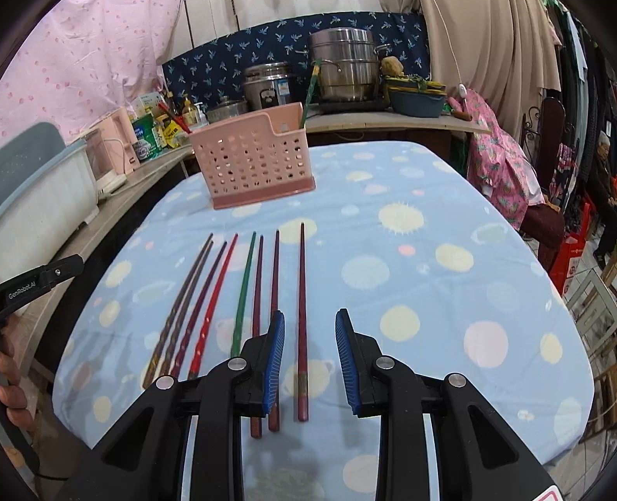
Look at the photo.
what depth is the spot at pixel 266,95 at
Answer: I'd say 84.4 cm.
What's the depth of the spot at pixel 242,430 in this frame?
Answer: Looks like 13.8 cm.
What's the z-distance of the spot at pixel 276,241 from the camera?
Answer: 30.1 cm, roughly.
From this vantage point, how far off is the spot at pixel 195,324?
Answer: Its depth is about 22.3 cm.
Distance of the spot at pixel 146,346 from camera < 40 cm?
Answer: Yes
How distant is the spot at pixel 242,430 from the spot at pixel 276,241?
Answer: approx 21.9 cm
